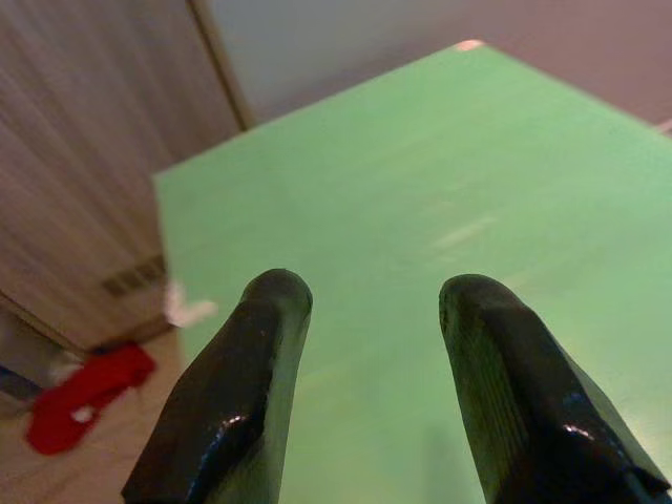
Tell me which of pixel (59, 132) and pixel (344, 145) is more distant from the lens. Tell me briefly. Between pixel (59, 132) and pixel (344, 145), the object deeper in the scene is pixel (59, 132).
Tell me which of pixel (78, 163) and pixel (625, 230) is more distant from the lens. Tell me briefly. Between pixel (78, 163) and pixel (625, 230), the object deeper in the scene is pixel (78, 163).
Tell me which of pixel (471, 318) and pixel (105, 102) is more distant from the lens. Tell me briefly. Between pixel (471, 318) and pixel (105, 102), the object deeper in the scene is pixel (105, 102).
So how far away from us is pixel (99, 206) in this picture (cm)? Tell me briefly. The range from the camera to pixel (99, 206) is 73.1 centimetres.
How far is pixel (344, 145) away from pixel (99, 206) (cm)? Tell me briefly. The distance of pixel (344, 145) from pixel (99, 206) is about 50.2 centimetres.
Straight-line distance, pixel (59, 132) to pixel (105, 102) (cm)? Tell me briefly. Pixel (105, 102) lies at a distance from pixel (59, 132) of about 8.3 centimetres.
